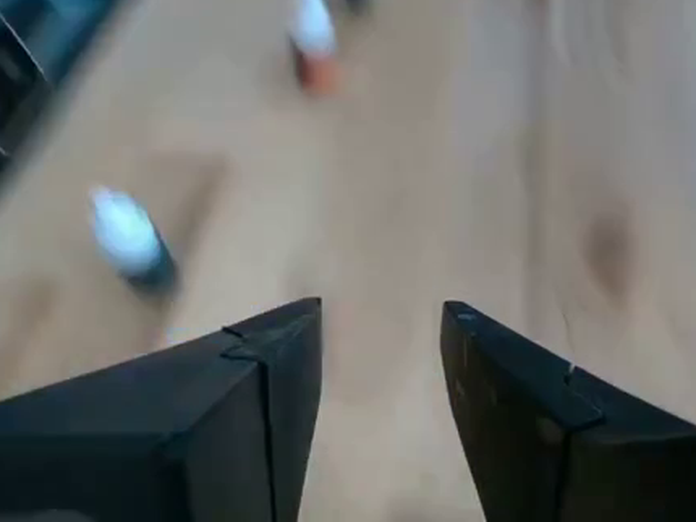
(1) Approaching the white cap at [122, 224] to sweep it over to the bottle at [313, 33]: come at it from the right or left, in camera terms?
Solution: left
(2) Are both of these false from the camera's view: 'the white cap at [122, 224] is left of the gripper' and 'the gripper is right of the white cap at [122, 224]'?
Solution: no
